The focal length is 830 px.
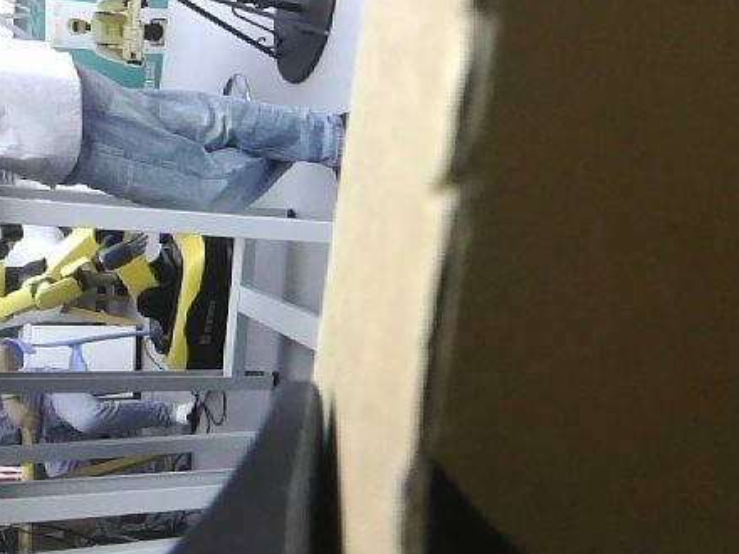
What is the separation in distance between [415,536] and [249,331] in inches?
116.86

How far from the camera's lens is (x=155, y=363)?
3.481 metres

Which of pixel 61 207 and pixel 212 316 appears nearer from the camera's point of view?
pixel 61 207

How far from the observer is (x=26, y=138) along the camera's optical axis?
5.710 ft

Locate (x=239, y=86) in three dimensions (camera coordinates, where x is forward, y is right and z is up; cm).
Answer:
(318.8, -50.9, 74.7)

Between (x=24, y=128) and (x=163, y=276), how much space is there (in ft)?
5.192

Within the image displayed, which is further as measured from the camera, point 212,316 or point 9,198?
point 212,316

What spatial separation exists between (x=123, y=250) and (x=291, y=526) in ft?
10.465

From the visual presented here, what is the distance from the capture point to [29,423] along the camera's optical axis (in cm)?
317.3

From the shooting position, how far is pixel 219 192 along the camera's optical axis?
6.974 ft

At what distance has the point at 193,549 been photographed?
0.077 m

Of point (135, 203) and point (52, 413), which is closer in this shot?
point (135, 203)

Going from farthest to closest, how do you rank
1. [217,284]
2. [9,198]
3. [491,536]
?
[217,284]
[9,198]
[491,536]

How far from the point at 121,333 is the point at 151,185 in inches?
64.60

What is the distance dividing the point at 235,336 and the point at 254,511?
2.902 m

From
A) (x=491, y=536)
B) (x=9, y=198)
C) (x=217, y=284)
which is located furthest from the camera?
(x=217, y=284)

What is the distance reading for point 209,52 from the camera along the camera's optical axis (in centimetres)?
347.5

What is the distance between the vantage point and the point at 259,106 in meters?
2.227

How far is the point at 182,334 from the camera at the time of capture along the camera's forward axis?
10.302ft

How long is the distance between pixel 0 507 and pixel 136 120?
921 millimetres

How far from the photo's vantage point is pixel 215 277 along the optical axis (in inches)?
121.40

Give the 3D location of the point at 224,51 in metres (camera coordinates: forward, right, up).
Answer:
(3.342, -0.597, 0.930)

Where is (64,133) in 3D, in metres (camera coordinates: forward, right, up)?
(1.793, -0.672, 0.317)
